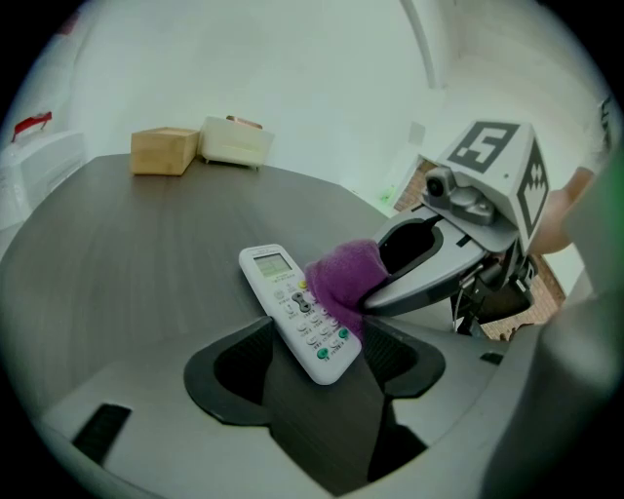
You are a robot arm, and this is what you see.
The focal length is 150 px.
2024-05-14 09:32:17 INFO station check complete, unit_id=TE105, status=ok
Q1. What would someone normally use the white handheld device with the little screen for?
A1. It is a remote control, normally used to operate an appliance such as an air conditioner from a distance.

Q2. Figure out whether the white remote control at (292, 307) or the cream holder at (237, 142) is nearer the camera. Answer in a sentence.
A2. That's the white remote control.

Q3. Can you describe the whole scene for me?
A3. A gripper in the foreground holds a white remote control over a dark table, while a second gripper with black-and-white markers presses a purple cloth against it. A brown box and a cream-coloured container sit at the far side of the table. The wall behind is pale, and a white case or bin with a red handle is off to the left.

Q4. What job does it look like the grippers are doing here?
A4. Wiping a remote control with a cloth

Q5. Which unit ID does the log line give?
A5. The log line gives the unit ID as TE105.

